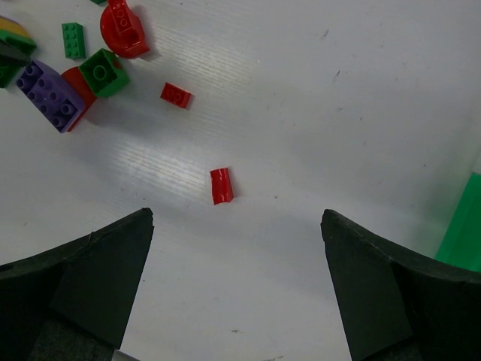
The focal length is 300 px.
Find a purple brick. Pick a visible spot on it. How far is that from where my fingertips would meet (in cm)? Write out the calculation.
Where the fingertips would meet: pixel (236, 215), depth: about 14.9 cm
Purple brick: pixel (40, 83), depth: about 26.4 cm
Forward = object depth - fingertip depth = 26.4 - 14.9 = 11.5 cm
Right of the fingertips: about -18.1 cm
Down from the fingertips: about -10.5 cm
Total distance = sqrt(forward^2 + right^2 + down^2) = sqrt(11.5^2 + (-18.1)^2 + (-10.5)^2) = 23.9 cm
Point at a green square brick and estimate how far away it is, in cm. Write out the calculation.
Position in the image: (104, 74)
Edges: (88, 83), (120, 63)
Size in pixels = sqrt((120 - 88)^2 + (83 - 63)^2) = 38 px
True size: about 3.5 cm
Depth = focal length * true size / size in pixels = 300 * 3.5 / 38 = 27.6 cm
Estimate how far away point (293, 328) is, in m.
0.306
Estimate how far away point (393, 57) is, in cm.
24.6
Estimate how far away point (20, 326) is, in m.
0.065
